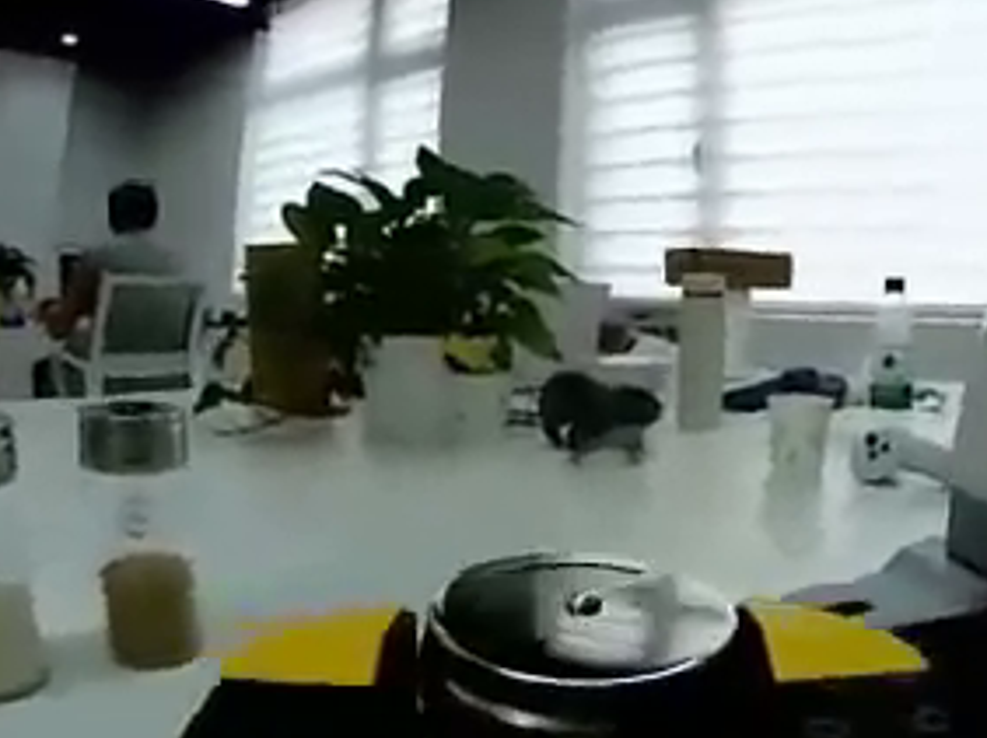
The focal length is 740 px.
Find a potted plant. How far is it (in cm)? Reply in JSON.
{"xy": [435, 260], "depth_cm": 86.3}
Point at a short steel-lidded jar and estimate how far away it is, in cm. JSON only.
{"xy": [575, 680], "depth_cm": 8.2}
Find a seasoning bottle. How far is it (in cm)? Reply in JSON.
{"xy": [131, 435], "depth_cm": 27.8}
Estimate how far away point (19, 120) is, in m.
3.818
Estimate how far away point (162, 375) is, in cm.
234.0
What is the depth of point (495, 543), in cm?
51.6
